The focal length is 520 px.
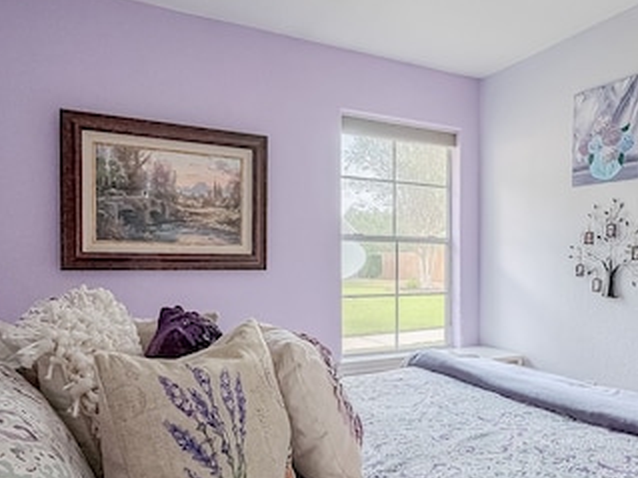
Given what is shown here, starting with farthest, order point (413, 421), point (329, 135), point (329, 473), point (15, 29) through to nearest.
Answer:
point (329, 135) > point (15, 29) > point (413, 421) > point (329, 473)

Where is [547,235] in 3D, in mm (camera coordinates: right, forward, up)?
(1410, 3087, 19)

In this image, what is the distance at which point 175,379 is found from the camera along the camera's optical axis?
2.84ft

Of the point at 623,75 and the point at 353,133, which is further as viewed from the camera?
the point at 353,133

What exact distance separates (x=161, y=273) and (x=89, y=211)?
447mm

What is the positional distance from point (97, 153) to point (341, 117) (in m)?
1.38

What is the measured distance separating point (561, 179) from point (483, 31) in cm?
97

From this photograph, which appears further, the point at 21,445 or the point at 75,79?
the point at 75,79

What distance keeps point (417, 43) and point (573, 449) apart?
8.33 ft

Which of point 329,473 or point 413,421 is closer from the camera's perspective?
point 329,473

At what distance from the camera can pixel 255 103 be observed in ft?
9.95

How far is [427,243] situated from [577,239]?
102 centimetres

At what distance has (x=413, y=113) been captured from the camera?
346 cm

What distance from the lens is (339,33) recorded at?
10.1ft

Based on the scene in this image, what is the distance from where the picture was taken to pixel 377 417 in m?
1.69

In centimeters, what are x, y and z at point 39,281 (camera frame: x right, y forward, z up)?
(-130, 260, -21)

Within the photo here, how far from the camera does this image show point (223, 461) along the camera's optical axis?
0.83 m

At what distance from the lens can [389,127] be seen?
3.45 meters

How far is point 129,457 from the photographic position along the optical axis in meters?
0.77

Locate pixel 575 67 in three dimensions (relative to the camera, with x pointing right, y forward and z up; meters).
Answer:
(1.50, 2.97, 0.99)

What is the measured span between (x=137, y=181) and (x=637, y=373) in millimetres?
2738

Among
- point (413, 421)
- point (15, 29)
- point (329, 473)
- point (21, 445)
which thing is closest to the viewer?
point (21, 445)

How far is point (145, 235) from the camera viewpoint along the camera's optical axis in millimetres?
2775
